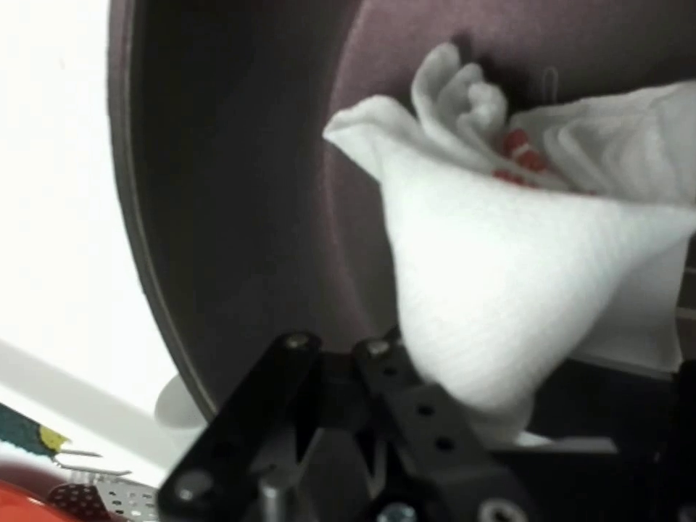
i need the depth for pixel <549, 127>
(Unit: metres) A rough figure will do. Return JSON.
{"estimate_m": 0.14}

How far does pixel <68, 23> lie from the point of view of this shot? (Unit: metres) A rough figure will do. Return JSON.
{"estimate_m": 0.20}

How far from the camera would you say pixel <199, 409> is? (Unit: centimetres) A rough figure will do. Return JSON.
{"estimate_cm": 19}

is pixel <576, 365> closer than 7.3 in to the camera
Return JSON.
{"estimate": true}

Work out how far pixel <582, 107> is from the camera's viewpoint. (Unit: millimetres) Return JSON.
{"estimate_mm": 139}

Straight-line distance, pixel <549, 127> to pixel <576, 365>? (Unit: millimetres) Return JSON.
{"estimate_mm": 62}

